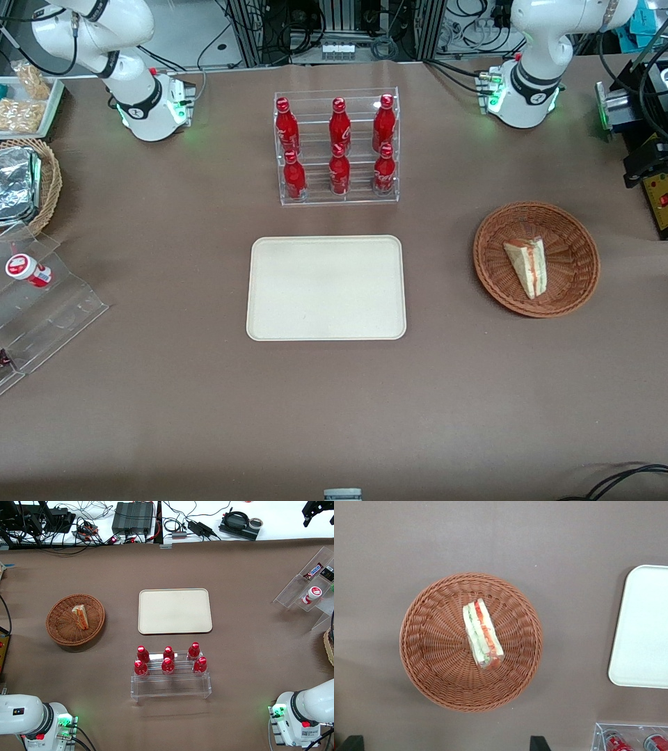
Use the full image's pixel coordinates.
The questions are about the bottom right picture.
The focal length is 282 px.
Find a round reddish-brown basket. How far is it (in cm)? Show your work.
Location: (425, 654)
Edges: (399, 642), (542, 642)
Size in the image = 542 − 399 = 143 px
Actual size ≈ 29.0 cm
Distance = focal length × actual size ÷ size in the image = 282 × 29.0 ÷ 143 = 57.2 cm
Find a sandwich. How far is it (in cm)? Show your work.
Location: (483, 634)
Edges: (468, 639), (494, 629)
Size in the image = √((494 − 468)² + (639 − 629)²) = 28 px
Actual size ≈ 5.3 cm
Distance = focal length × actual size ÷ size in the image = 282 × 5.3 ÷ 28 = 53.4 cm
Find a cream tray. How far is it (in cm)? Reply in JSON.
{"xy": [660, 628], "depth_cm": 60.9}
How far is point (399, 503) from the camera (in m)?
0.562
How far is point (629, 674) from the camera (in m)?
0.635
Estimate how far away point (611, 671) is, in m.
0.635
